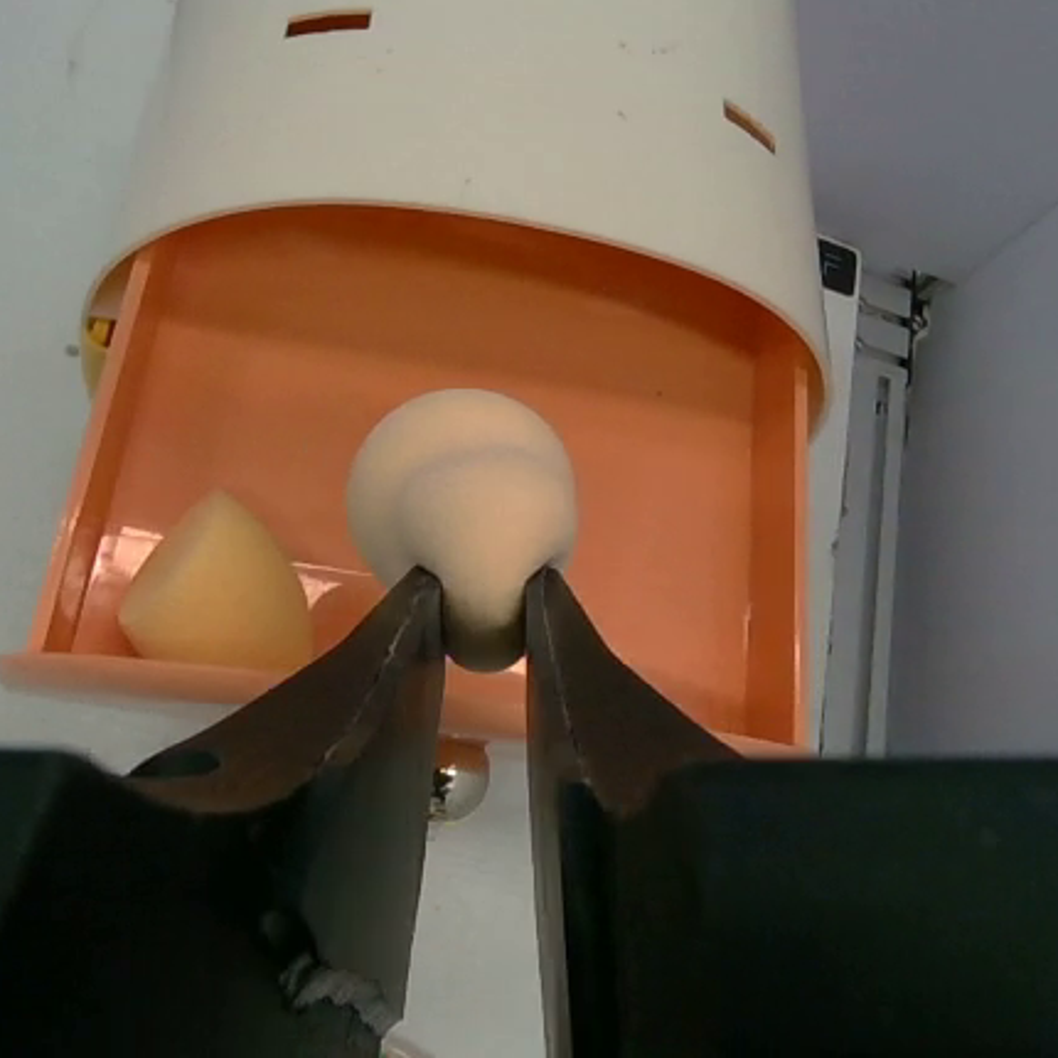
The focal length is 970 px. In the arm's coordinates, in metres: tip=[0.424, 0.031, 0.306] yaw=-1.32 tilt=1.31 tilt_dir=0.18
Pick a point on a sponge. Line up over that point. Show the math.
Sponge: at (461, 478)
Spot straight below the gripper: (484, 589)
Gap right in the picture ≈ -0.004 m
Gap up in the picture ≈ 0.020 m
Picture right, in the arm's axes = (cos(yaw), sin(yaw)) = (cos(-1.32), sin(-1.32)) = (0.248, -0.969)
Picture up, in the arm's axes = (-sin(yaw), cos(yaw)) = (0.969, 0.248)
Move = gap right * picture right + gap up * picture up = -0.004 * (0.248, -0.969) + 0.020 * (0.969, 0.248) = (0.018, 0.009) m
Target = tip + move = (0.424, 0.031) + (0.018, 0.009) = (0.442, 0.040) m
Distance to move = sqrt(0.018^2 + 0.009^2) = 0.02012 m
Lined up before moving (within 0.02 m)? 0.02012 >= 0.02, so no
